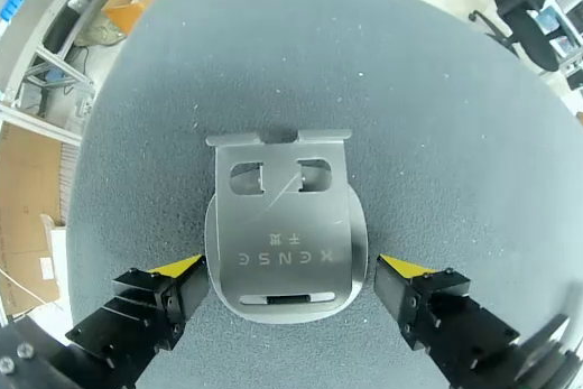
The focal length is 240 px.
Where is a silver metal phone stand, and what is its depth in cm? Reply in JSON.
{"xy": [283, 239], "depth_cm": 10.0}
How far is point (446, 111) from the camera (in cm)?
13.0
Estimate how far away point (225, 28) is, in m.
0.136
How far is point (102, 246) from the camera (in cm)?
11.7
